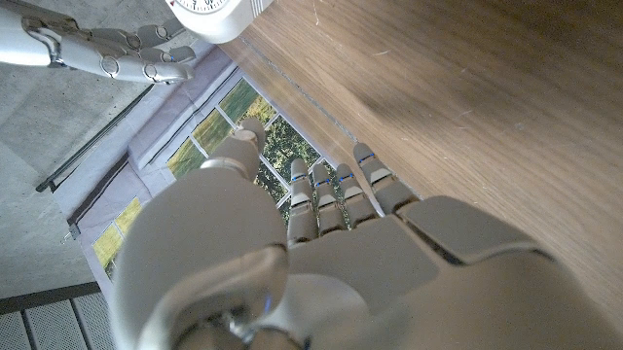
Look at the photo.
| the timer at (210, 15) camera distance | 18.8 centimeters |
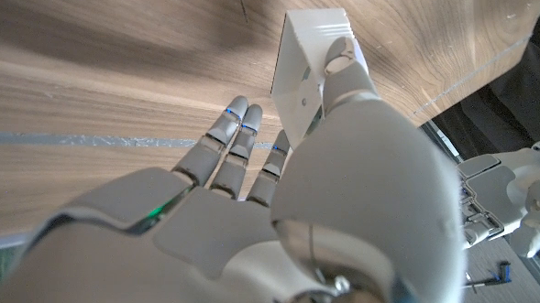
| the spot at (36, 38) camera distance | 14.5 centimeters |
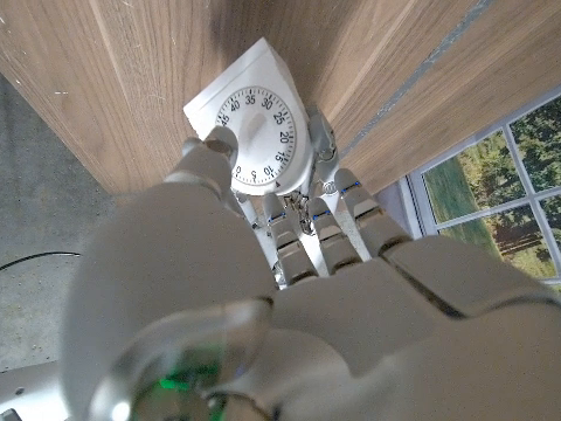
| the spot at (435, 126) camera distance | 45.3 centimeters |
